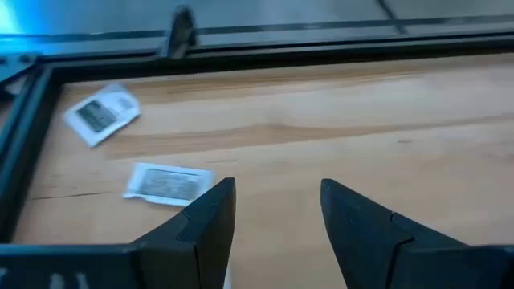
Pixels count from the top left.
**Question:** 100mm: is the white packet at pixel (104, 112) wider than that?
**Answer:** Nope.

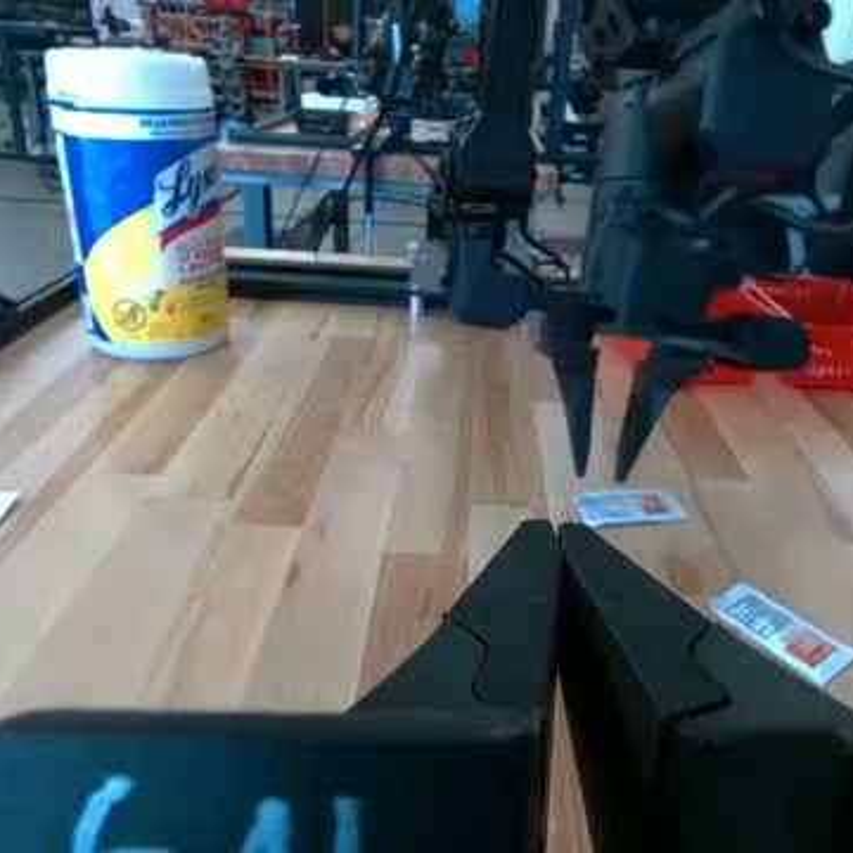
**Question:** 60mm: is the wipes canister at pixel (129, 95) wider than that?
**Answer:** Yep.

